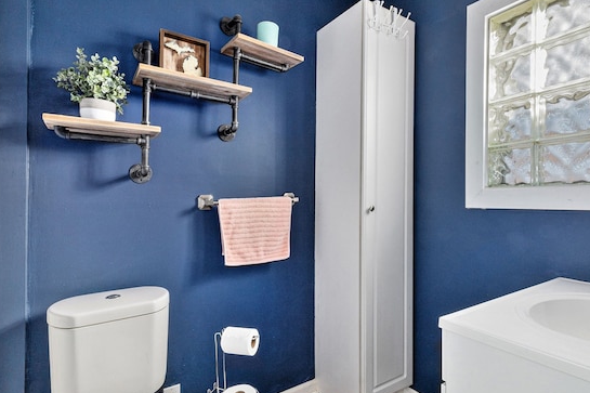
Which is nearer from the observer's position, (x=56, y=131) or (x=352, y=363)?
(x=56, y=131)

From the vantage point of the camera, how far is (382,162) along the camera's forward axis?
1.67 meters

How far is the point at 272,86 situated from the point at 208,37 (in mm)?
369

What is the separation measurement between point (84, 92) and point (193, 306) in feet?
3.15

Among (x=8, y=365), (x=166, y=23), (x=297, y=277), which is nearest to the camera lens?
(x=8, y=365)

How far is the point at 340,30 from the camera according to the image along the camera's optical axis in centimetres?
175

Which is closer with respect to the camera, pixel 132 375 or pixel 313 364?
pixel 132 375

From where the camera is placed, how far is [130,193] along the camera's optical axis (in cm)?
142

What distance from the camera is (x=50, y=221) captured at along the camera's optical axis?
1282 millimetres

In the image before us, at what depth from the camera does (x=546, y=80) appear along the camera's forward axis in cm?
132

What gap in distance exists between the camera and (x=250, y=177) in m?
1.71

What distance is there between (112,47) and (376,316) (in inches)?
64.7

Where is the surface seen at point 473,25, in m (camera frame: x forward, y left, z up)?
(1.52, -0.80, 0.77)

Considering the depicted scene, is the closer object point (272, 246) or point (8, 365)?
point (8, 365)

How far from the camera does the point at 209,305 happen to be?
159 cm

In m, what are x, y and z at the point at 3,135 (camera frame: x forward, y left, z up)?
(1.20, 0.99, 0.21)

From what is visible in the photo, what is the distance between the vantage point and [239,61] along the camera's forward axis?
1632 millimetres

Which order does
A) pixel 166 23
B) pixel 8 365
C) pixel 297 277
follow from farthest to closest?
pixel 297 277, pixel 166 23, pixel 8 365

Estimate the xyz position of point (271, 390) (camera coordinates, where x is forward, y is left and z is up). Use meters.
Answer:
(1.76, 0.12, -1.01)

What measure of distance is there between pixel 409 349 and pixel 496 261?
2.17 ft

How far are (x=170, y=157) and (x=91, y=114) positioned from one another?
14.2 inches

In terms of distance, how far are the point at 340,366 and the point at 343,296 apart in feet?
1.20

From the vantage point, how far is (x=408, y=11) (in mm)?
1849
